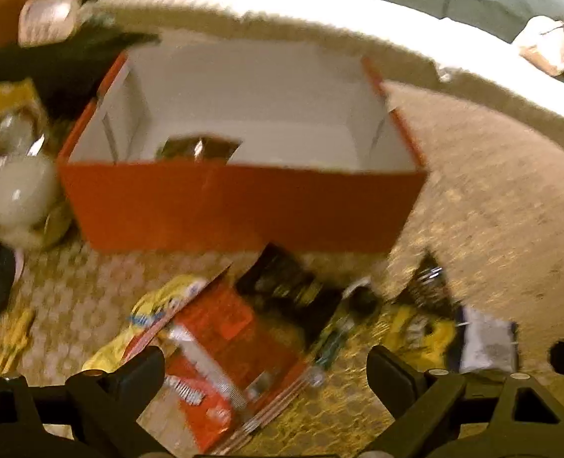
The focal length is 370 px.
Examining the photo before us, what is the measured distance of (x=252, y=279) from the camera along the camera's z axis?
0.922ft

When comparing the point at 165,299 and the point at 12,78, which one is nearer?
the point at 165,299

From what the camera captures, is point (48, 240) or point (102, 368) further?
point (48, 240)

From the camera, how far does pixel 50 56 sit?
1.184 ft

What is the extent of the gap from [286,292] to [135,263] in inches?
5.41

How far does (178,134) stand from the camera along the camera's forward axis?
17.09 inches

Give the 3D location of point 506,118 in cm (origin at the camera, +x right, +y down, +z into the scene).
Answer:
(42.8, -21.9, 60.2)

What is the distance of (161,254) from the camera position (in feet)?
1.047

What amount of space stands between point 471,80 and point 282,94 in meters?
0.801

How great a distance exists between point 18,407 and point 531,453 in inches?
4.35

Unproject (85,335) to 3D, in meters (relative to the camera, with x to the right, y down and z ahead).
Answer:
(-0.156, 0.083, 0.260)

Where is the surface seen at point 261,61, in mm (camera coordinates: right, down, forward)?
(-22, -192, 398)

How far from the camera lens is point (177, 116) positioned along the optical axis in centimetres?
44.1

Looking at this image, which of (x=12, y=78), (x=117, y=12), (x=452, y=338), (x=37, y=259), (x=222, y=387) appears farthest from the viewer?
(x=117, y=12)

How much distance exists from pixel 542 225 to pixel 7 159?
63.5 cm

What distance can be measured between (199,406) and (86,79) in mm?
393

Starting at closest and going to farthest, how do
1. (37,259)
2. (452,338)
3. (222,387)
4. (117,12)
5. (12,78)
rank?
1. (222,387)
2. (452,338)
3. (37,259)
4. (12,78)
5. (117,12)

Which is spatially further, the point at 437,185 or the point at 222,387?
the point at 437,185

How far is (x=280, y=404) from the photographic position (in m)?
0.239

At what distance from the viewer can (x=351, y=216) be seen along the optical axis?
0.294 metres

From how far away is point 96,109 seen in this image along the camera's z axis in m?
0.295

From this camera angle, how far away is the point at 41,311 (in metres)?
0.267

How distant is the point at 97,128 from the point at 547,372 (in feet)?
1.569
